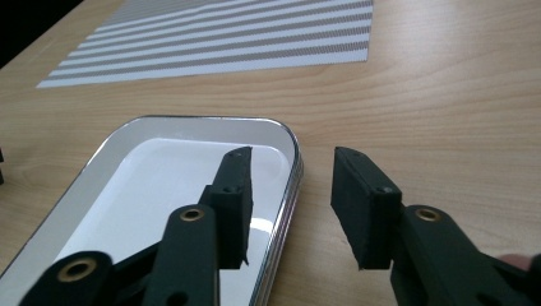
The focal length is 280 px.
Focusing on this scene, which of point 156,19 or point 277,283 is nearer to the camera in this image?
point 277,283

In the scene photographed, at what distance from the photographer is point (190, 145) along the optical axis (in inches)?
8.10

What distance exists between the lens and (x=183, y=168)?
0.195 metres

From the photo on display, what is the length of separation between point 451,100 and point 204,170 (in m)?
0.164

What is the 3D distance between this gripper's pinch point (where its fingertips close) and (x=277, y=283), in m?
0.065

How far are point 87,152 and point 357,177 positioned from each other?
0.872ft

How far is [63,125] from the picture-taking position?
0.304 meters

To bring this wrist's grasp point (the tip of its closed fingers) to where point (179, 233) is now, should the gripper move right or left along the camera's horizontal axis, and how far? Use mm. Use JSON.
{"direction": "left", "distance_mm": 29}

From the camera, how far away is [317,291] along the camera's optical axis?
0.131 meters

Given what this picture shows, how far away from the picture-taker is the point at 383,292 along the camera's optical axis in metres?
0.123

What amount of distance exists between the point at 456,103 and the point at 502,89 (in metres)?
0.027

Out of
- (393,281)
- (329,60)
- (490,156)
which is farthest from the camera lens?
(329,60)

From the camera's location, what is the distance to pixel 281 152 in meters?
0.178

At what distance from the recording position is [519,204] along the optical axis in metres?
0.127

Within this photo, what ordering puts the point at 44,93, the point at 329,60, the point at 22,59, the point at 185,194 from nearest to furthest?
the point at 185,194
the point at 329,60
the point at 44,93
the point at 22,59

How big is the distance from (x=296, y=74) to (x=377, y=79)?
0.213ft

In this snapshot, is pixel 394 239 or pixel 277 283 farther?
pixel 277 283

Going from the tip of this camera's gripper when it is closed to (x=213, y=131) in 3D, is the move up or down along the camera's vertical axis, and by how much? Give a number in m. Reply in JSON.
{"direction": "up", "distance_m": 0.021}

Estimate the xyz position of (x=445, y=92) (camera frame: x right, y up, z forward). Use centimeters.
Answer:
(11.3, 3.9, 17.6)

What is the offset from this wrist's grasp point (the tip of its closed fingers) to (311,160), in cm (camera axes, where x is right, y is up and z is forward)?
(1.8, 0.2, 6.4)

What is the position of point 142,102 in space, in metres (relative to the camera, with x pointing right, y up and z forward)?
(-0.130, 0.051, 0.281)

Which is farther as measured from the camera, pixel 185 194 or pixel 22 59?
pixel 22 59

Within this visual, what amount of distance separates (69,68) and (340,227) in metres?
0.446

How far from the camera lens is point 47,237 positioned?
17.5cm

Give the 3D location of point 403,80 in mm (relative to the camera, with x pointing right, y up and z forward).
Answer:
(93, 50, 193)

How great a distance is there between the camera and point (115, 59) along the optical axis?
1.206 ft
